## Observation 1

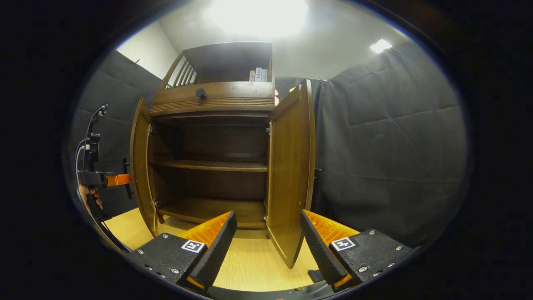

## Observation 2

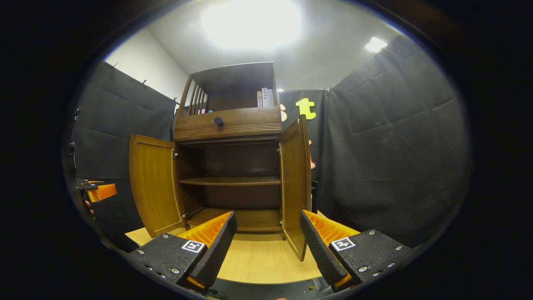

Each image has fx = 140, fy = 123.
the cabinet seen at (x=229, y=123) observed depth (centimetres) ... 56.2
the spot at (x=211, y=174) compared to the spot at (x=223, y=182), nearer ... spot at (x=223, y=182)
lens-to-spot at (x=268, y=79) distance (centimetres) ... 81.9
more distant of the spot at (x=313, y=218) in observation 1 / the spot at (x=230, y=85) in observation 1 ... spot at (x=230, y=85) in observation 1
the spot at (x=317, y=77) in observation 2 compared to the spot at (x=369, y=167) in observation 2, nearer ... spot at (x=369, y=167) in observation 2
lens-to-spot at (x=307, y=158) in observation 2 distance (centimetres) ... 29.8
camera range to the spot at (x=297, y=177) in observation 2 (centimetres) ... 36.2
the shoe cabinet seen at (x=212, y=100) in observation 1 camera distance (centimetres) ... 42.2
